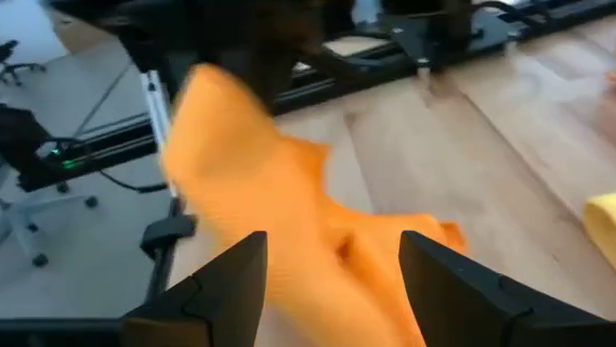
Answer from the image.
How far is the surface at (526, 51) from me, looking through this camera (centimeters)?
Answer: 42.7 centimeters.
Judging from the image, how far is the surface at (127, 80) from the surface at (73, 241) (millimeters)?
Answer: 2081 millimeters.
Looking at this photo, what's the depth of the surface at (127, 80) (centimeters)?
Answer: 333.7 centimeters.
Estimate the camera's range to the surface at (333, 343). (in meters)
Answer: 0.164 meters.
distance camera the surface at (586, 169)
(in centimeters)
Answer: 28.1 centimeters.
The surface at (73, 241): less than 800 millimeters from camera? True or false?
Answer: False.
